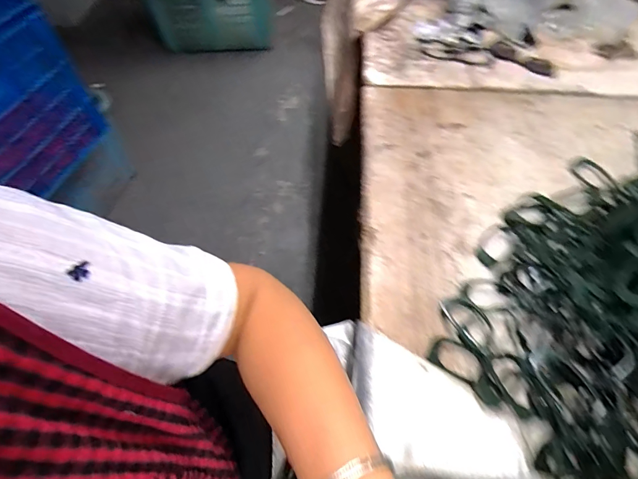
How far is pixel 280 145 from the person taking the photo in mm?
1914

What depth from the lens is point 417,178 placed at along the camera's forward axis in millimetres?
584

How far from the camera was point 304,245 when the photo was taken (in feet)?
5.152

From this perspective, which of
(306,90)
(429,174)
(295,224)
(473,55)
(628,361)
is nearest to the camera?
(628,361)

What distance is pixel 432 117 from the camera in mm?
669

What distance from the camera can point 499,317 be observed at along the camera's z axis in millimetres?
453

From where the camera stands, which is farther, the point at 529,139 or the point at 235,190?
the point at 235,190

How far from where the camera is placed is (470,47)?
2.504 ft

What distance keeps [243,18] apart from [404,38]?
1.473 metres

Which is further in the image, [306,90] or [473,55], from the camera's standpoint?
[306,90]

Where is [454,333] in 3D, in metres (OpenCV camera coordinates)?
(0.167, 0.116, 0.450)

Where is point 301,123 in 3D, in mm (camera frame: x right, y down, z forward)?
(-94, -638, 2010)

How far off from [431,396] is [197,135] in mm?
1847

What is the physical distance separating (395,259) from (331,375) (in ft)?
0.856

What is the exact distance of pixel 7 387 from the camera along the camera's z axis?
15.7cm

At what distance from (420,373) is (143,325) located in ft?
1.008

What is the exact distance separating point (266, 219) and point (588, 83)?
4.097 feet

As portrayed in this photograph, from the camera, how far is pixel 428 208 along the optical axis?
21.88 inches

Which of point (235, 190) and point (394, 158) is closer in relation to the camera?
point (394, 158)

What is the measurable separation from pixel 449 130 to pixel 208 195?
1341mm

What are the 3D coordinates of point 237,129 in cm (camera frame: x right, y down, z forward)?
(-43.8, -59.4, 196.5)

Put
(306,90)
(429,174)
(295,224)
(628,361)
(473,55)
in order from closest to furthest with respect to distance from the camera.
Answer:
(628,361) < (429,174) < (473,55) < (295,224) < (306,90)

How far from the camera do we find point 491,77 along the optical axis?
2.365 feet
